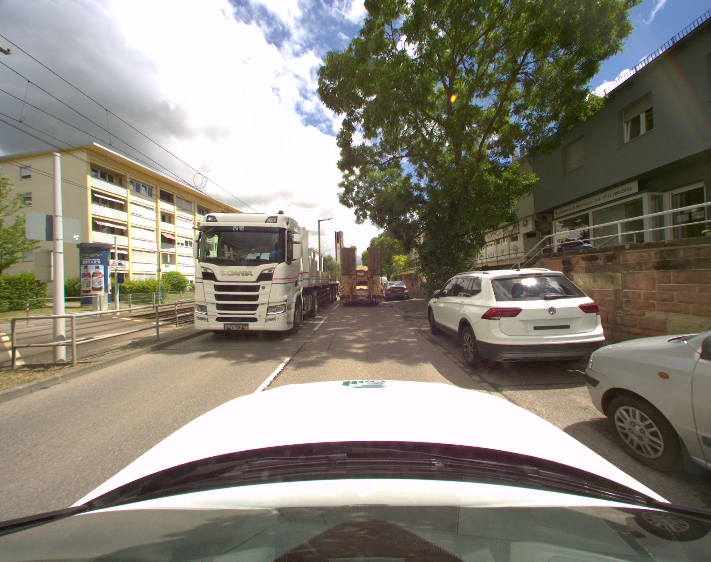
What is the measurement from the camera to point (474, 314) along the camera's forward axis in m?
4.35

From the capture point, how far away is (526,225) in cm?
1492

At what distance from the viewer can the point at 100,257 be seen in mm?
17024

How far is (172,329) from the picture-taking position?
8.74 m

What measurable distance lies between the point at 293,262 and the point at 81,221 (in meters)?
4.47

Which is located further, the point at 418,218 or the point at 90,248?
the point at 90,248

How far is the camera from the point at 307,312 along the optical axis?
10.4m

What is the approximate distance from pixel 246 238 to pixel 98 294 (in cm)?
1367

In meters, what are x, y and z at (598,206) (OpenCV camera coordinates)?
(9.64, -2.92, 10.77)

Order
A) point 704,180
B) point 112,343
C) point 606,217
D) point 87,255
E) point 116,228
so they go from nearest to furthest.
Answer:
point 112,343 < point 704,180 < point 606,217 < point 87,255 < point 116,228

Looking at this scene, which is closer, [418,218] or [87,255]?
[418,218]

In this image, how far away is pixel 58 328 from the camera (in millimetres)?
5131

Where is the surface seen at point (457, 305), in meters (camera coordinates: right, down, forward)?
(1.89, 0.51, 5.20)

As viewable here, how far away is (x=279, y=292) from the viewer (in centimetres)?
701

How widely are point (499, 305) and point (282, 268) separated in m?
5.17

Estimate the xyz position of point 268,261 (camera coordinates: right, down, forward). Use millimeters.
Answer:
(-2415, -459, 6954)

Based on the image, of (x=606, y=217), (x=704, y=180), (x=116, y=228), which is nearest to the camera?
(x=704, y=180)

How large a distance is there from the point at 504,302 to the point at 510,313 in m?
0.19

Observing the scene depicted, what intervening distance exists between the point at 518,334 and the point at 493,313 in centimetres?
44

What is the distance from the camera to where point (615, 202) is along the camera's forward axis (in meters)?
10.1

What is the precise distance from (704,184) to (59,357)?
17049mm

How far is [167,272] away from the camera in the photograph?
33.8m

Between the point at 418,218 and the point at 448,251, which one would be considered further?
the point at 418,218
